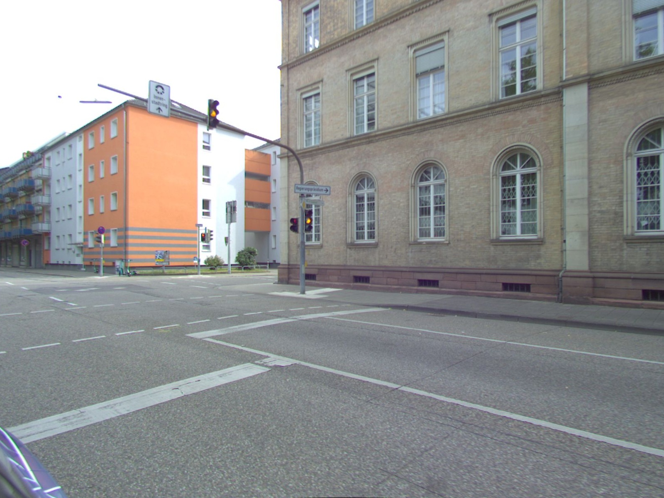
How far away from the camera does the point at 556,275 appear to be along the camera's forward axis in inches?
450

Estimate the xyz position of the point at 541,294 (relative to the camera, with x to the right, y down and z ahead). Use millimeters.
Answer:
(6029, 1261, 11698)

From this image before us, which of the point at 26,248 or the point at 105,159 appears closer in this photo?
the point at 105,159

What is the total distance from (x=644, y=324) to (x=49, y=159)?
52.8 metres

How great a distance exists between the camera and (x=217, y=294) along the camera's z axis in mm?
16012

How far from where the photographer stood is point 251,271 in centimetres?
3358

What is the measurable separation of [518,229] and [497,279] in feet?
5.34

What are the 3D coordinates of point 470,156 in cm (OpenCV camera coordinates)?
(452, -292, 1331)

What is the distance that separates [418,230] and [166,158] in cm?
2490

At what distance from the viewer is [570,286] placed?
10.9 m

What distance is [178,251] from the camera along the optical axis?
3349 cm

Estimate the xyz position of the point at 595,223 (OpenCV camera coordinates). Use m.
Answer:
(6.92, -0.64, 10.62)

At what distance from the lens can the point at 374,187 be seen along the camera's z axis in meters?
15.9

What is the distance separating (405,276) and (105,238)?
27.9 metres

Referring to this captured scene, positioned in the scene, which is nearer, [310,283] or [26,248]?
[310,283]

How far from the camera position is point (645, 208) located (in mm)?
10452

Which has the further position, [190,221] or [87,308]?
[190,221]

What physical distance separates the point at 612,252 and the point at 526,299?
8.39 feet

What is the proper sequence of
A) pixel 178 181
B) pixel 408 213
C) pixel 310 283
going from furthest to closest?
pixel 178 181 > pixel 310 283 > pixel 408 213

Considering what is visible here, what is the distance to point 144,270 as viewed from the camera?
1247 inches

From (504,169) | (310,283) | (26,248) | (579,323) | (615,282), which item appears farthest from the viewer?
(26,248)

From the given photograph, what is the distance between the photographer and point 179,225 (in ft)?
110

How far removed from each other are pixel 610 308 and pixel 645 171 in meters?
3.54
